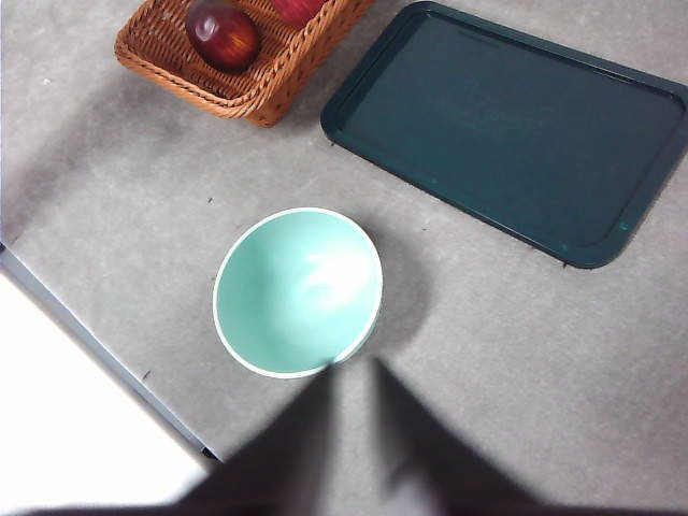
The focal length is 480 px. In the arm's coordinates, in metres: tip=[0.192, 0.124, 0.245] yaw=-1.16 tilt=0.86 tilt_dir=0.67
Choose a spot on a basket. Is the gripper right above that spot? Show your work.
Basket: at (245, 105)
Spot straight below the gripper: (449, 447)
Error right in the picture ≈ -0.133 m
Error up in the picture ≈ 0.250 m
Picture right, in the arm's axes = (cos(yaw), sin(yaw)) = (cos(-1.16), sin(-1.16)) = (0.399, -0.917)
Picture up, in the arm's axes = (-sin(yaw), cos(yaw)) = (0.917, 0.399)
Move = error right × picture right + error up × picture up = -0.133 × (0.399, -0.917) + 0.250 × (0.917, 0.399) = (0.176, 0.222) m
Goal = tip + move = (0.192, 0.124) + (0.176, 0.222) = (0.368, 0.346) m
Distance to move = √(0.176² + 0.222²) = 0.283 m
Lined up (within 0.02 m)? 0.283 ≥ 0.02, so no
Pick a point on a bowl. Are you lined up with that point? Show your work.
Bowl: at (298, 291)
Spot straight below the gripper: (449, 447)
Error right in the picture ≈ -0.107 m
Error up in the picture ≈ 0.113 m
Picture right, in the arm's axes = (cos(yaw), sin(yaw)) = (cos(-1.16), sin(-1.16)) = (0.399, -0.917)
Picture up, in the arm's axes = (-sin(yaw), cos(yaw)) = (0.917, 0.399)
Move = error right × picture right + error up × picture up = -0.107 × (0.399, -0.917) + 0.113 × (0.917, 0.399) = (0.061, 0.143) m
Goal = tip + move = (0.192, 0.124) + (0.061, 0.143) = (0.253, 0.267) m
Distance to move = √(0.061² + 0.143²) = 0.155 m
Lined up (within 0.02 m)? 0.155 ≥ 0.02, so no
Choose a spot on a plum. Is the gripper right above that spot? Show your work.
Plum: at (223, 36)
Spot straight below the gripper: (449, 447)
Error right in the picture ≈ -0.167 m
Error up in the picture ≈ 0.342 m
Picture right, in the arm's axes = (cos(yaw), sin(yaw)) = (cos(-1.16), sin(-1.16)) = (0.399, -0.917)
Picture up, in the arm's axes = (-sin(yaw), cos(yaw)) = (0.917, 0.399)
Move = error right × picture right + error up × picture up = -0.167 × (0.399, -0.917) + 0.342 × (0.917, 0.399) = (0.247, 0.290) m
Goal = tip + move = (0.192, 0.124) + (0.247, 0.290) = (0.439, 0.414) m
Distance to move = √(0.247² + 0.290²) = 0.381 m
Lined up (within 0.02 m)? 0.381 ≥ 0.02, so no
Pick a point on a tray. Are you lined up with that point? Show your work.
Tray: at (505, 129)
Spot straight below the gripper: (449, 447)
Error right in the picture ≈ 0.064 m
Error up in the picture ≈ 0.235 m
Picture right, in the arm's axes = (cos(yaw), sin(yaw)) = (cos(-1.16), sin(-1.16)) = (0.399, -0.917)
Picture up, in the arm's axes = (-sin(yaw), cos(yaw)) = (0.917, 0.399)
Move = error right × picture right + error up × picture up = 0.064 × (0.399, -0.917) + 0.235 × (0.917, 0.399) = (0.241, 0.035) m
Goal = tip + move = (0.192, 0.124) + (0.241, 0.035) = (0.433, 0.159) m
Distance to move = √(0.241² + 0.035²) = 0.244 m
Lined up (within 0.02 m)? 0.244 ≥ 0.02, so no
